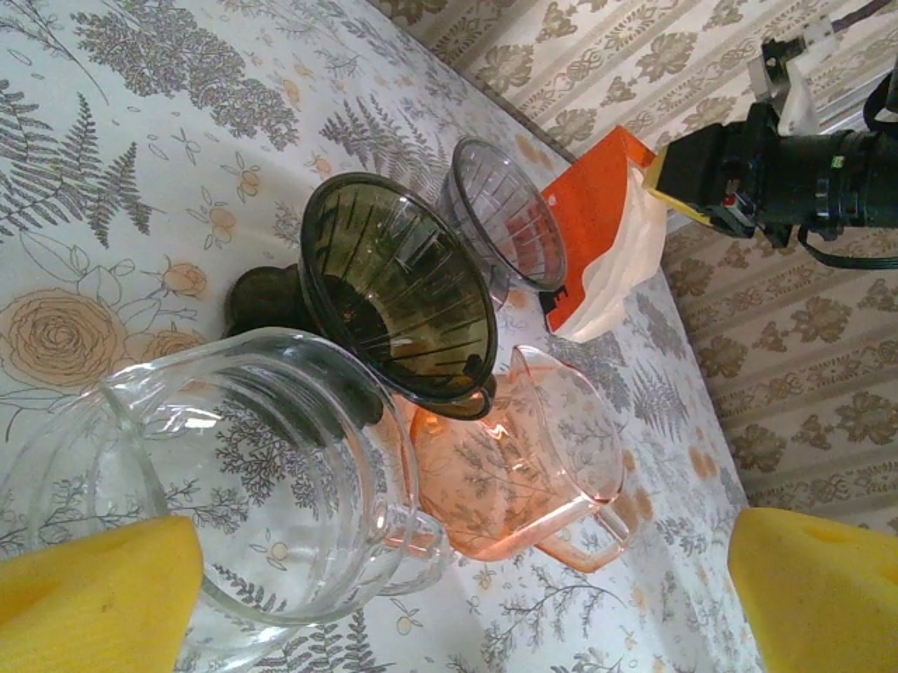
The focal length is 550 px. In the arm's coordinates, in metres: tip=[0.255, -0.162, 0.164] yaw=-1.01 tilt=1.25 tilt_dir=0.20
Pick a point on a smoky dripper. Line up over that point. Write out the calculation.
Smoky dripper: at (510, 211)
Spot straight below the gripper: (131, 637)
Offset right in the picture ~ 0.135 m
Offset up in the picture ~ 0.264 m
Picture right, in the arm's axes = (cos(yaw), sin(yaw)) = (cos(-1.01), sin(-1.01)) = (0.532, -0.847)
Picture up, in the arm's axes = (-sin(yaw), cos(yaw)) = (0.847, 0.532)
Move = offset right * picture right + offset up * picture up = 0.135 * (0.532, -0.847) + 0.264 * (0.847, 0.532) = (0.295, 0.026) m
New position = tip + move = (0.255, -0.162) + (0.295, 0.026) = (0.550, -0.136) m
Length of the move = sqrt(0.295**2 + 0.026**2) = 0.296 m
Lined up already (within 0.02 m)? 0.296 >= 0.02, so no
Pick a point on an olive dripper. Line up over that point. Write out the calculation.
Olive dripper: at (401, 286)
Spot straight below the gripper: (131, 637)
Offset right in the picture ~ 0.061 m
Offset up in the picture ~ 0.159 m
Picture right, in the arm's axes = (cos(yaw), sin(yaw)) = (cos(-1.01), sin(-1.01)) = (0.532, -0.847)
Picture up, in the arm's axes = (-sin(yaw), cos(yaw)) = (0.847, 0.532)
Move = offset right * picture right + offset up * picture up = 0.061 * (0.532, -0.847) + 0.159 * (0.847, 0.532) = (0.167, 0.033) m
New position = tip + move = (0.255, -0.162) + (0.167, 0.033) = (0.422, -0.129) m
Length of the move = sqrt(0.167**2 + 0.033**2) = 0.170 m
Lined up already (within 0.02 m)? 0.170 >= 0.02, so no
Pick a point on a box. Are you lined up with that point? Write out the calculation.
Box: at (595, 211)
Spot straight below the gripper: (131, 637)
Offset right in the picture ~ 0.225 m
Offset up in the picture ~ 0.322 m
Picture right, in the arm's axes = (cos(yaw), sin(yaw)) = (cos(-1.01), sin(-1.01)) = (0.532, -0.847)
Picture up, in the arm's axes = (-sin(yaw), cos(yaw)) = (0.847, 0.532)
Move = offset right * picture right + offset up * picture up = 0.225 * (0.532, -0.847) + 0.322 * (0.847, 0.532) = (0.392, -0.019) m
New position = tip + move = (0.255, -0.162) + (0.392, -0.019) = (0.647, -0.181) m
Length of the move = sqrt(0.392**2 + (-0.019)**2) = 0.392 m
Lined up (within 0.02 m)? 0.392 >= 0.02, so no
